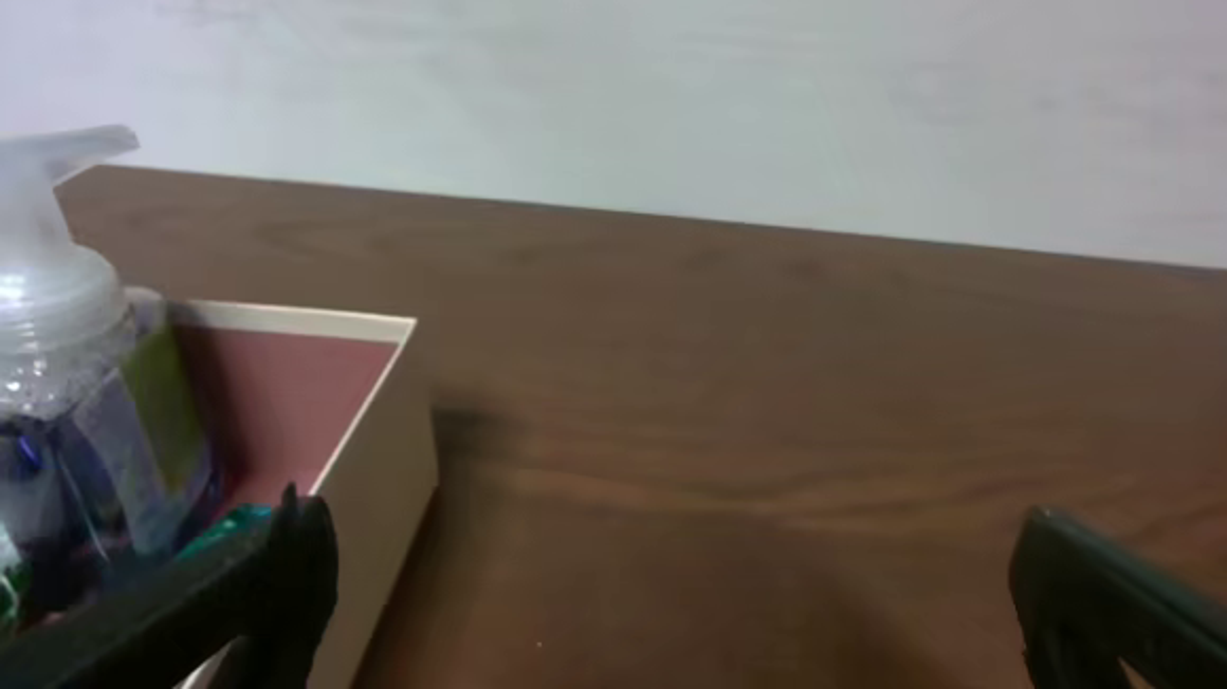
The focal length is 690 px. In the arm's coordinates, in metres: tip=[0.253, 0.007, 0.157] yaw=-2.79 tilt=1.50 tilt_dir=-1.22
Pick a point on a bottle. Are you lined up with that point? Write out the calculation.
Bottle: at (64, 330)
Where the gripper would land if lowered straight down: below the picture
Gap right in the picture ≈ -0.192 m
Gap up in the picture ≈ 0.117 m
Picture right, in the arm's axes = (cos(yaw), sin(yaw)) = (cos(-2.79), sin(-2.79)) = (-0.939, -0.344)
Picture up, in the arm's axes = (-sin(yaw), cos(yaw)) = (0.344, -0.939)
Move = gap right × picture right + gap up × picture up = -0.192 × (-0.939, -0.344) + 0.117 × (0.344, -0.939) = (0.221, -0.044) m
Goal = tip + move = (0.253, 0.007) + (0.221, -0.044) = (0.474, -0.037) m
Distance to move = √(0.221² + (-0.044)²) = 0.225 m
Lined up (within 0.02 m)? 0.225 ≥ 0.02, so no
